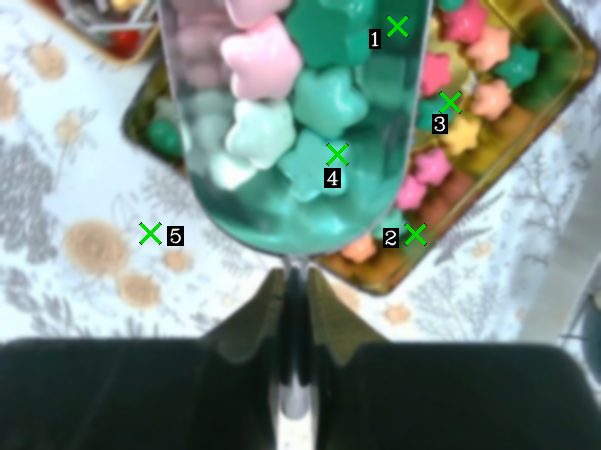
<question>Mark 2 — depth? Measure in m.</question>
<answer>0.235 m</answer>
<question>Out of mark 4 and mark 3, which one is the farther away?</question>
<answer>Mark 3</answer>
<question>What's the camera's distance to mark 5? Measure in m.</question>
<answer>0.248 m</answer>
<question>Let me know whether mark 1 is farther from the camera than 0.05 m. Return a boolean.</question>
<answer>True</answer>
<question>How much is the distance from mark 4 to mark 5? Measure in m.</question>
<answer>0.183 m</answer>
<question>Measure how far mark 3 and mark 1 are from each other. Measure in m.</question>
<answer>0.155 m</answer>
